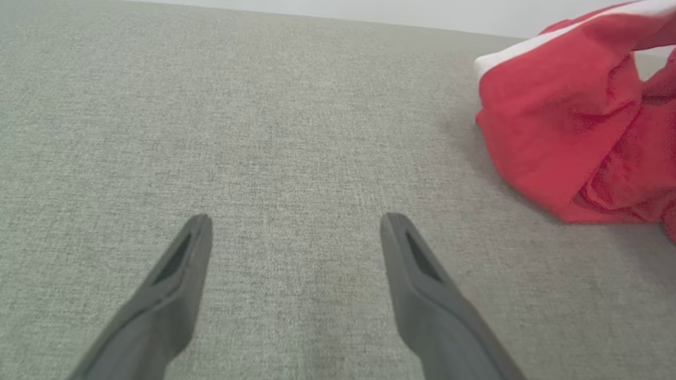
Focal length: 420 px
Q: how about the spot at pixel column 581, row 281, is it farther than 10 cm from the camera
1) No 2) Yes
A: 2) Yes
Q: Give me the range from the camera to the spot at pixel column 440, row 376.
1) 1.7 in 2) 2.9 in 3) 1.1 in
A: 2) 2.9 in
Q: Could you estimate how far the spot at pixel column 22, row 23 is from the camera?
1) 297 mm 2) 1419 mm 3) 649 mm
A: 1) 297 mm
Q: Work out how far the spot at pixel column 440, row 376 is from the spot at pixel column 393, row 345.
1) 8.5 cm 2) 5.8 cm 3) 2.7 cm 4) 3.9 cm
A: 1) 8.5 cm
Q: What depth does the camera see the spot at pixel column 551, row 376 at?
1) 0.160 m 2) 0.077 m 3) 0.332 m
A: 1) 0.160 m
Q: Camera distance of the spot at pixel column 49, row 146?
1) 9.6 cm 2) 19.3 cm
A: 2) 19.3 cm
